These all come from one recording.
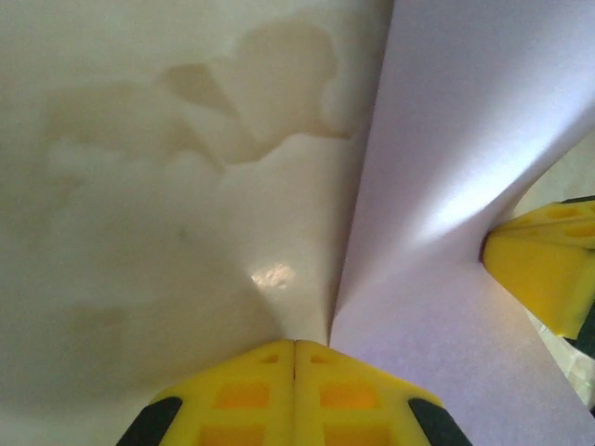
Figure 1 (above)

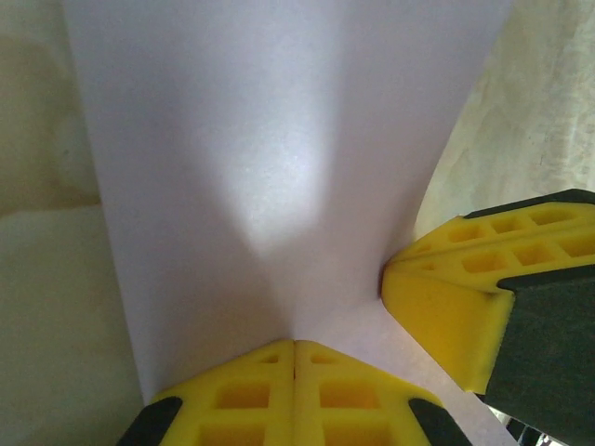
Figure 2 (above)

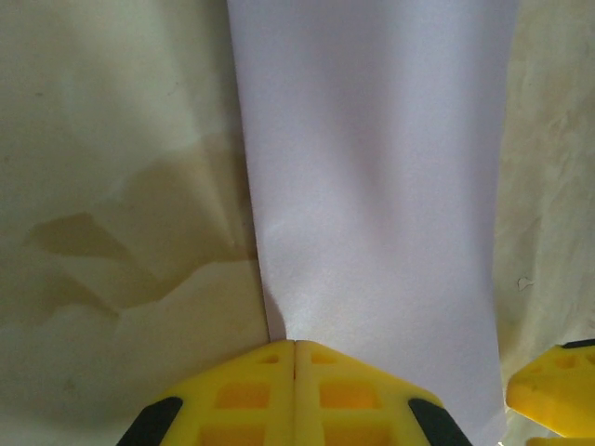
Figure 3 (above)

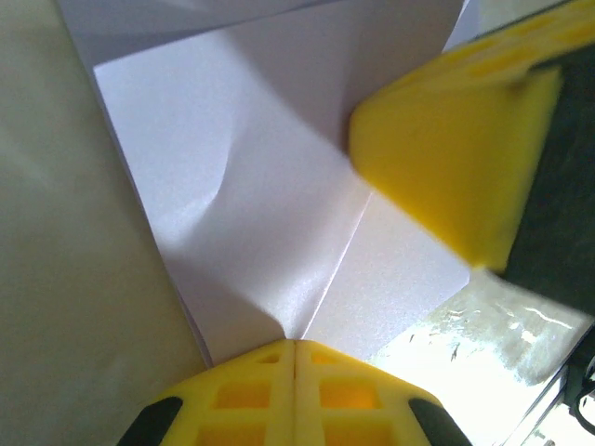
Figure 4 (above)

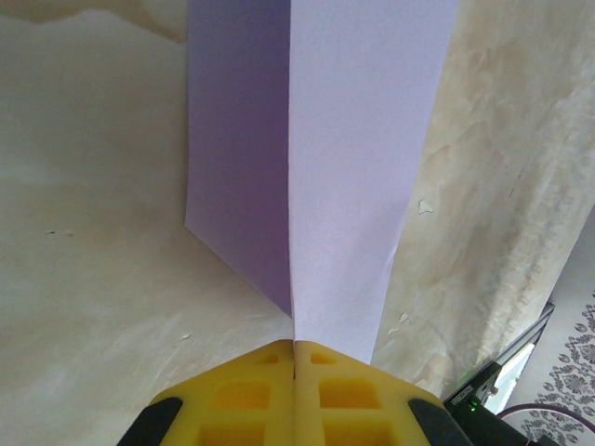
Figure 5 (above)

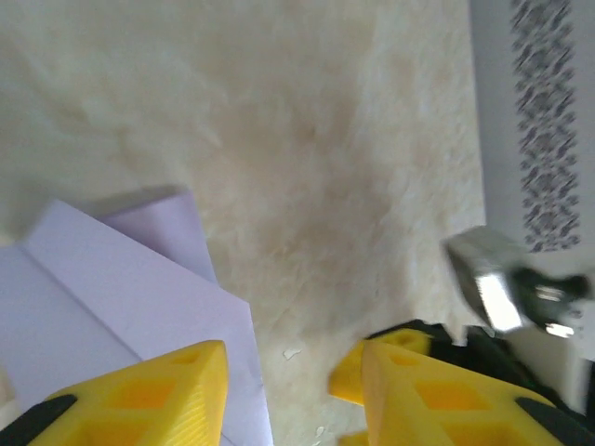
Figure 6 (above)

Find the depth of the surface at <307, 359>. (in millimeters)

258

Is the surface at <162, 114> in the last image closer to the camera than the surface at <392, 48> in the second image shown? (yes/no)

No

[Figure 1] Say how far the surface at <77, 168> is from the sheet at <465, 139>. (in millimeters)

105

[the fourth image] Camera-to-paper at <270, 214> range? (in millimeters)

79

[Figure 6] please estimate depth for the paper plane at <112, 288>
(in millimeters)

163

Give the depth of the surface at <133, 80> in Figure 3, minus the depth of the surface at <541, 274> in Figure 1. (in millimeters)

-61

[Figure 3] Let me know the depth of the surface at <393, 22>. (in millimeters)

86

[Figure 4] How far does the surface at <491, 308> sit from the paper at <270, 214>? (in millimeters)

124

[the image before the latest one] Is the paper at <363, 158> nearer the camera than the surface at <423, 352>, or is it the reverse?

paper at <363, 158>

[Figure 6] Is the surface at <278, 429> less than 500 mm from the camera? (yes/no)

Yes

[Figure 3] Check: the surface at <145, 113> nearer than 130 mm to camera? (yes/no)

Yes

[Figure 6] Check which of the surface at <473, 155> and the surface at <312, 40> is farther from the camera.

surface at <473, 155>

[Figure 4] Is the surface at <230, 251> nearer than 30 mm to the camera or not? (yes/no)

No

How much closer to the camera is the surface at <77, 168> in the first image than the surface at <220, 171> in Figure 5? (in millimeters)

29

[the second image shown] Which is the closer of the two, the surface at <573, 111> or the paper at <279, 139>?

paper at <279, 139>

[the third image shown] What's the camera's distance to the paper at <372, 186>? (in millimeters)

96

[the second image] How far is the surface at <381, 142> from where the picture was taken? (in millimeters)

104

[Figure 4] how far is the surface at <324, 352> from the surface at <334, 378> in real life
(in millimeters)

12

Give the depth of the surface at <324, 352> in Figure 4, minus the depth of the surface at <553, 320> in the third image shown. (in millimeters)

-114

